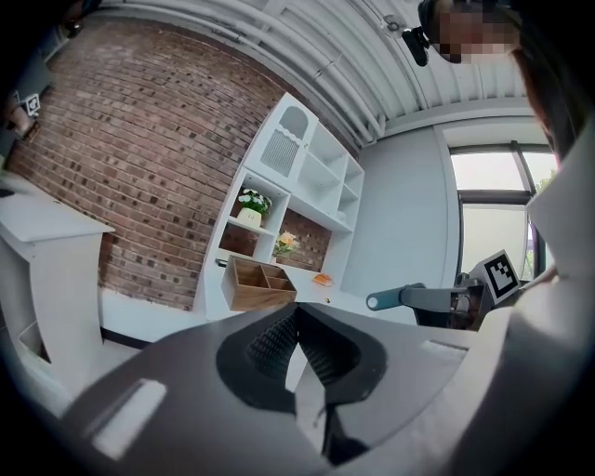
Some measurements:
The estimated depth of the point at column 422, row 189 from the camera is 109.3 centimetres.
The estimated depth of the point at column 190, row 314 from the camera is 73.2 centimetres.
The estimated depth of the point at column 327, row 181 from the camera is 111.5 centimetres.
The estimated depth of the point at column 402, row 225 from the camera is 117.7 centimetres.
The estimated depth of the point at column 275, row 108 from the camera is 67.2 centimetres.
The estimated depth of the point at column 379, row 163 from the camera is 153.8 centimetres.
